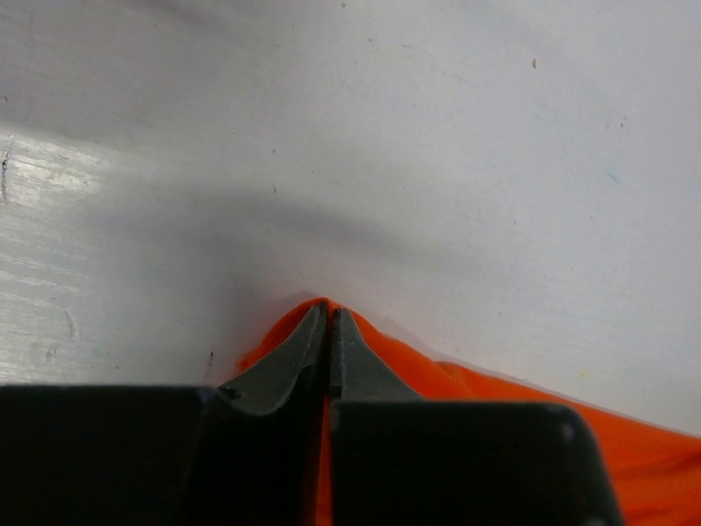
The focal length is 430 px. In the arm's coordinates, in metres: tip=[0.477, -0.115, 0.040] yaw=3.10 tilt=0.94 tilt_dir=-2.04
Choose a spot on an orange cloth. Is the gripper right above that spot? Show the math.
Orange cloth: pixel (653, 462)
Spot straight below the gripper: (304, 307)
Error right in the picture: about 0.256 m
Error up in the picture: about -0.125 m
Picture right, in the arm's axes = (cos(yaw), sin(yaw)) = (cos(3.10), sin(3.10)) = (-0.999, 0.042)
Picture up, in the arm's axes = (-sin(yaw), cos(yaw)) = (-0.042, -0.999)
Move = error right * picture right + error up * picture up = 0.256 * (-0.999, 0.042) + (-0.125) * (-0.042, -0.999) = (-0.250, 0.136) m
New position = tip + move = (0.477, -0.115) + (-0.250, 0.136) = (0.227, 0.021) m
Distance to move = sqrt((-0.250)^2 + 0.136^2) = 0.285 m
Lined up (within 0.02 m)? 0.285 >= 0.02, so no
